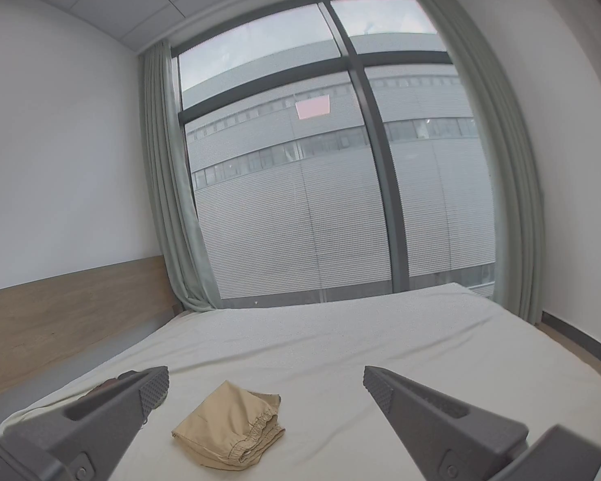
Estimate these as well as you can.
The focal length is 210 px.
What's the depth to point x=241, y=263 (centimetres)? Roughly 151.8 cm from the viewpoint.
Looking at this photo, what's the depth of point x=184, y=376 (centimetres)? Roughly 61.9 cm from the viewpoint.
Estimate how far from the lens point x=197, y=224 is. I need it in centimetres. It's about 141.1 cm away.
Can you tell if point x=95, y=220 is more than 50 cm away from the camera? Yes.
